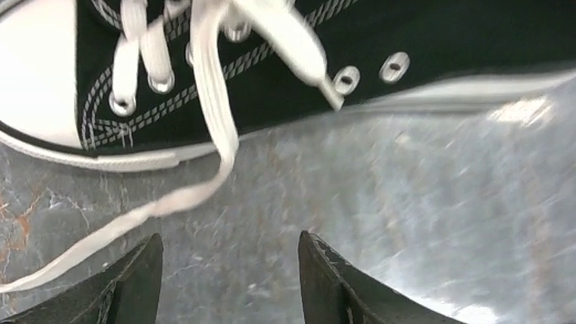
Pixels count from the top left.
Question: Is the shoe seen at column 429, row 22 most distant from the left or right edge of the photo?
Options: right | left
Answer: left

Question: If you edit the photo so the toe cap seen at column 23, row 59 and the shoe seen at column 429, row 22 trade places, would the shoe seen at column 429, row 22 then be on the right or left of the toe cap seen at column 23, row 59?
Options: right | left
Answer: left

Question: Does the left side of the frame lie nearer to the toe cap seen at column 23, row 59 than the right side does?
Options: no | yes
Answer: yes

